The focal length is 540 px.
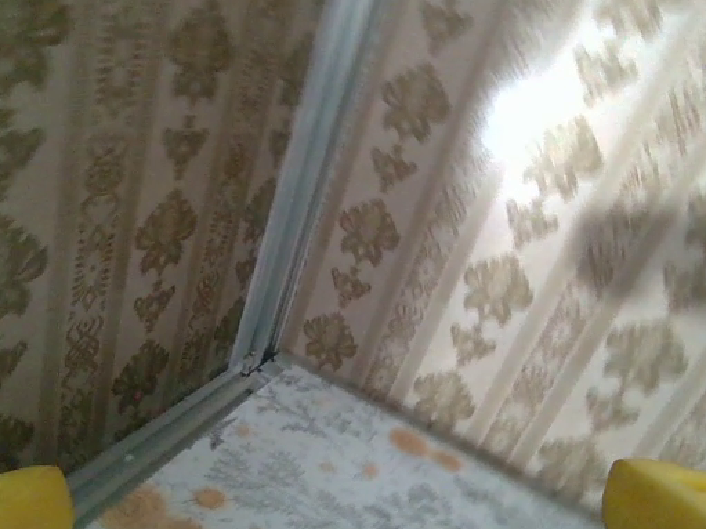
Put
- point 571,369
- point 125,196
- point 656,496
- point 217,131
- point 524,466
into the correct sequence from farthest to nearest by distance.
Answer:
point 524,466 > point 571,369 > point 217,131 > point 125,196 > point 656,496

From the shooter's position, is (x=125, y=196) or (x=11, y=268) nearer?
(x=11, y=268)

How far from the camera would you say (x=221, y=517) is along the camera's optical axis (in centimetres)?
37.4

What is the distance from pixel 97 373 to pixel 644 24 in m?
0.509

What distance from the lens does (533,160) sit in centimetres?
49.3

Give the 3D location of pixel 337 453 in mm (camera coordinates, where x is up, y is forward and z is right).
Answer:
(-170, 476, -14)

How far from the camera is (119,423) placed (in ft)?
1.495

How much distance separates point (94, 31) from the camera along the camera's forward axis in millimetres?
282

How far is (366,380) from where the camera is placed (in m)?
0.606

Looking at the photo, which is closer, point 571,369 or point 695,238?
point 695,238

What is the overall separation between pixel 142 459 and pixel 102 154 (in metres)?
0.232

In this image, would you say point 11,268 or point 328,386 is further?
point 328,386

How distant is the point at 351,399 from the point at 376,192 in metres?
0.216

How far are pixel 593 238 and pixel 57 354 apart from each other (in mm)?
444

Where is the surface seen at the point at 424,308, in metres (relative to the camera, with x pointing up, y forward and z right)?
(-0.046, 0.562, 0.074)

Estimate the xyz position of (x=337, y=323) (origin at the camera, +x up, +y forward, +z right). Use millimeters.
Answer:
(-67, 605, -17)

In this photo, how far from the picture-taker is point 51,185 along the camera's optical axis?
11.68 inches

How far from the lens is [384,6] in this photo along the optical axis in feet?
1.656

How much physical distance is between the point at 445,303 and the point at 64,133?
1.249ft

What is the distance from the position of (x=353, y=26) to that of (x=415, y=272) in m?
0.240

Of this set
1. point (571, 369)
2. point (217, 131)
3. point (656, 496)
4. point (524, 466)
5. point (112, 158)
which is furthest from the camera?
point (524, 466)

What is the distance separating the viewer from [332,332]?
60.9cm

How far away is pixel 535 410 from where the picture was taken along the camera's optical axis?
54.0 centimetres
